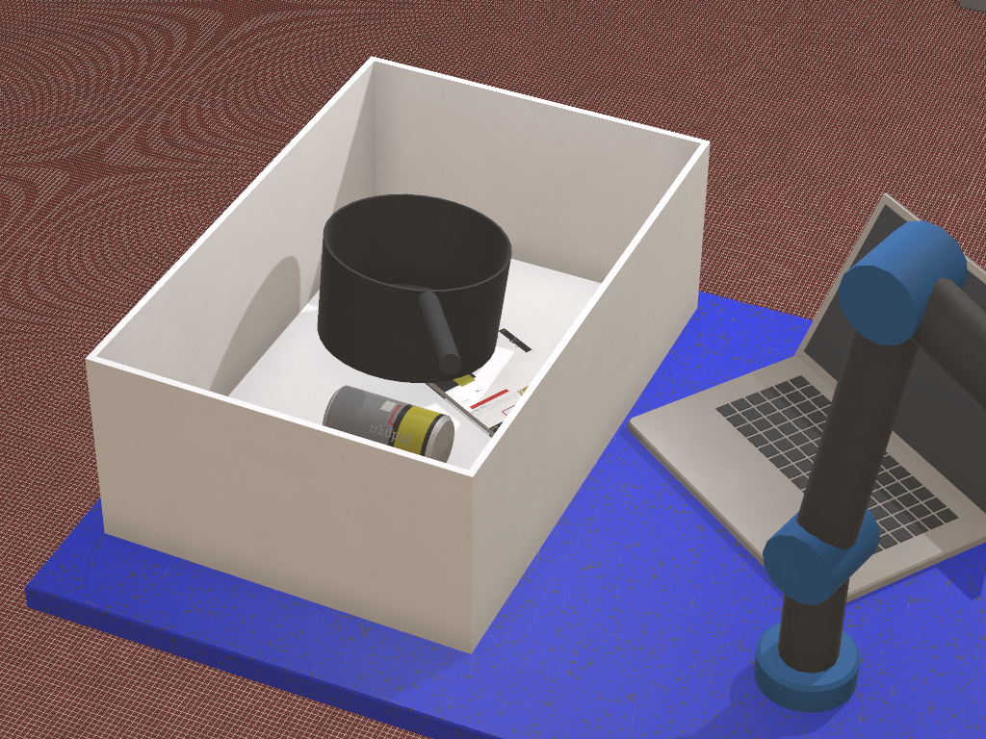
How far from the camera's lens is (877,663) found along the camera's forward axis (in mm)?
2376

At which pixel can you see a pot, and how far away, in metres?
(412, 259), 2.784 metres

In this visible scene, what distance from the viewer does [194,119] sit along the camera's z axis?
14.313 ft

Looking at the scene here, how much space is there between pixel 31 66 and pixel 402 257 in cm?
190.1

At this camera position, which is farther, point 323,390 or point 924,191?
point 924,191

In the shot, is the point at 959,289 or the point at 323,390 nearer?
the point at 959,289

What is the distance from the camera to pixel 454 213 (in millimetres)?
2745

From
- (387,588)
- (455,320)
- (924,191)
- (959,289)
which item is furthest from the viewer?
(924,191)

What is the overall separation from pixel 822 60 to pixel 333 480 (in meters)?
2.430

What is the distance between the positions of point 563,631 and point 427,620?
5.23 inches

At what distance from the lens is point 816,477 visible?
7.159 feet

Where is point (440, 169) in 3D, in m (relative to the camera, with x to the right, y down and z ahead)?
(-0.059, -0.225, 2.842)

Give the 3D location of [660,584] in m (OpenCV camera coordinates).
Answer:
(0.162, 0.209, 2.458)

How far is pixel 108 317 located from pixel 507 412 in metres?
1.422

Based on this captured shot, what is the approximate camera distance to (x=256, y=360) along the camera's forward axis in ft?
8.911

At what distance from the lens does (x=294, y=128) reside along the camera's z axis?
4345 mm

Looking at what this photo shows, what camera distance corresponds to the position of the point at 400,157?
2.857 m

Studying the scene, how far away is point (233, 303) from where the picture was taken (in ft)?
8.606
